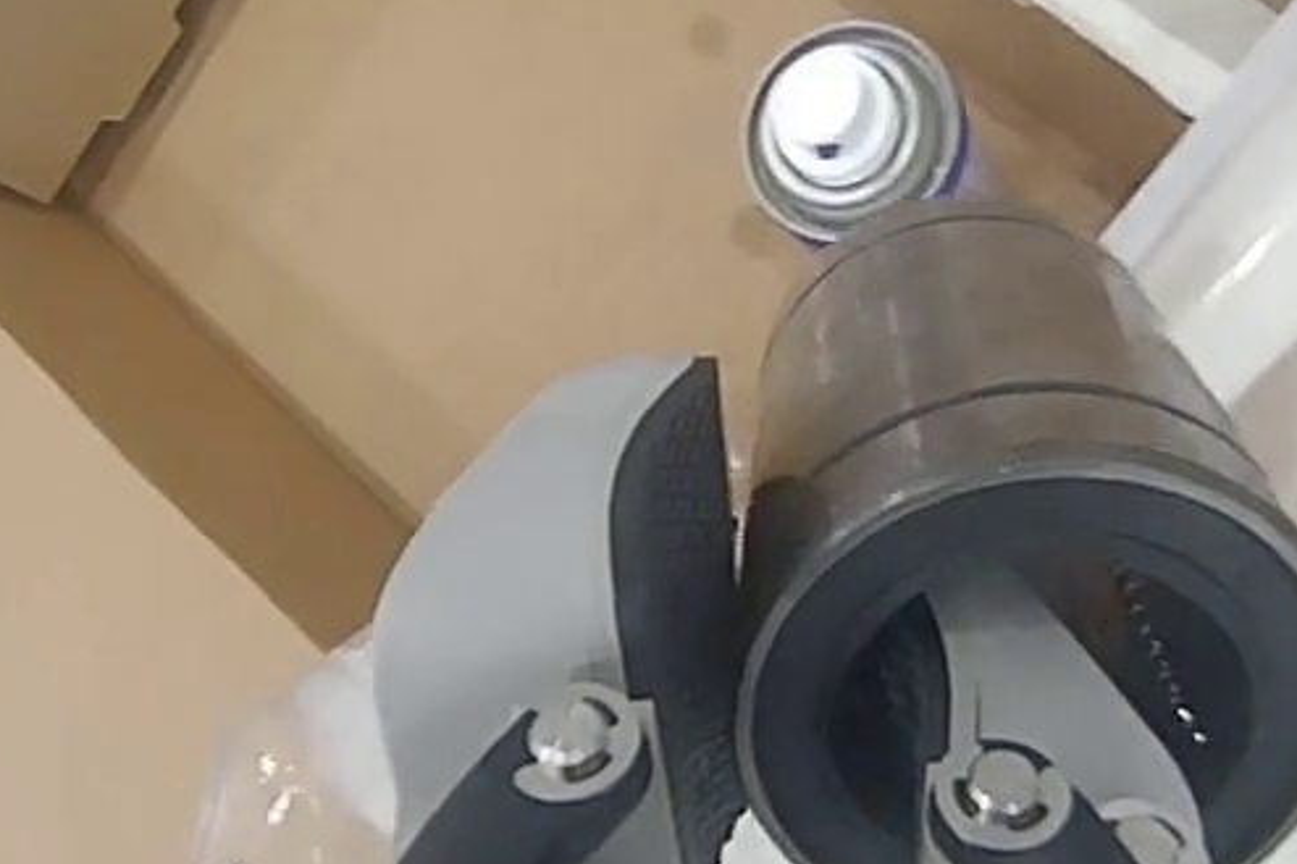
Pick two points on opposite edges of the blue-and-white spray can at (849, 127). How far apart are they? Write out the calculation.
Physical span ≈ 4.3 cm
Edges: (745, 173), (952, 83)
Span in the image = √((952 - 745)² + (173 - 83)²) = 226 px
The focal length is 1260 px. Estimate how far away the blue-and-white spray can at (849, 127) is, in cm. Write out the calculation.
Depth = focal length · physical span / span in the image = 1260 · 4.3 / 226 = 24.0 cm
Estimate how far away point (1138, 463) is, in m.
0.109
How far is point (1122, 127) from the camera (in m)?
0.288
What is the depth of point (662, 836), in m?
0.092
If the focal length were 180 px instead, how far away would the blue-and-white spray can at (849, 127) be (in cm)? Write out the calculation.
Depth = focal length · physical span / span in the image = 180 · 4.3 / 226 = 3.4 cm
